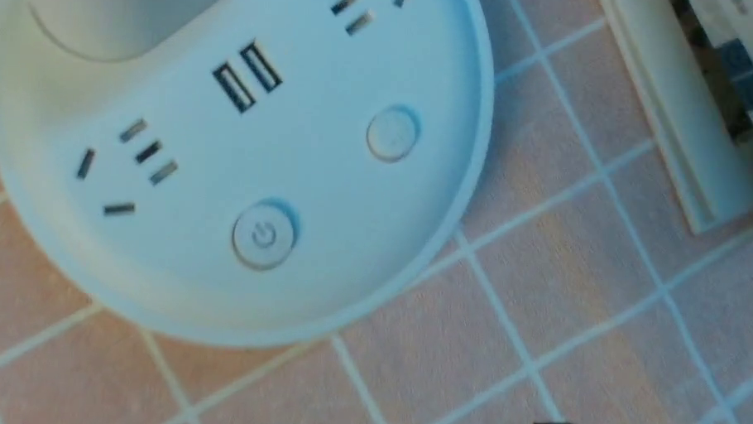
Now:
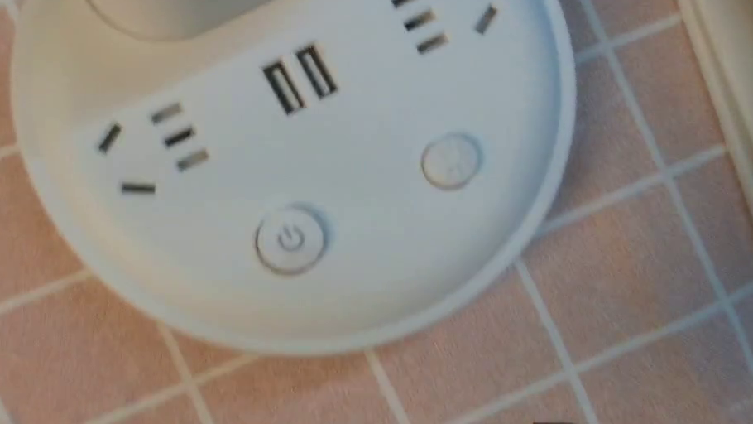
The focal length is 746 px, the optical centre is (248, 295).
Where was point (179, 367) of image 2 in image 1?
[177, 398]
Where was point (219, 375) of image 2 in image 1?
[212, 403]
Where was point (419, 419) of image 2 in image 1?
out of view
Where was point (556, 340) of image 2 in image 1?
[509, 342]
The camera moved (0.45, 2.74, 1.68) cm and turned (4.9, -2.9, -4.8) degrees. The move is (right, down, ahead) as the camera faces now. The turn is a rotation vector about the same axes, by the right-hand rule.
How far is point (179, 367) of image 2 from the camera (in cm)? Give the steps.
Match in image 1: (177, 398)
Lens distortion: small
With the camera's turn undone = (177, 398) rotated by (-4.9, 2.9, 4.8) degrees = (203, 459)
Parallax in y = 459 − 367 = 92 px
Pixels from centre = 459 − 295 = 164 px
Depth = (focal length × move down − pixels from centre × move ahead) / parallax = (746 × 2.74 − 164 × 1.68) / 92 = (2044.04 − 275.52) / 92 = 1768.52 / 92 = 19.2 cm
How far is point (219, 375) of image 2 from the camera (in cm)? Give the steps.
Match in image 1: (212, 403)
Lens distortion: small
With the camera's turn undone = (212, 403) rotated by (-4.9, 2.9, 4.8) degrees = (238, 467)
Parallax in y = 467 − 375 = 92 px
Pixels from centre = 467 − 295 = 172 px
Depth = (focal length × move down − pixels from centre × move ahead) / parallax = (746 × 2.74 − 172 × 1.68) / 92 = (2044.04 − 288.96) / 92 = 1755.08 / 92 = 19.1 cm
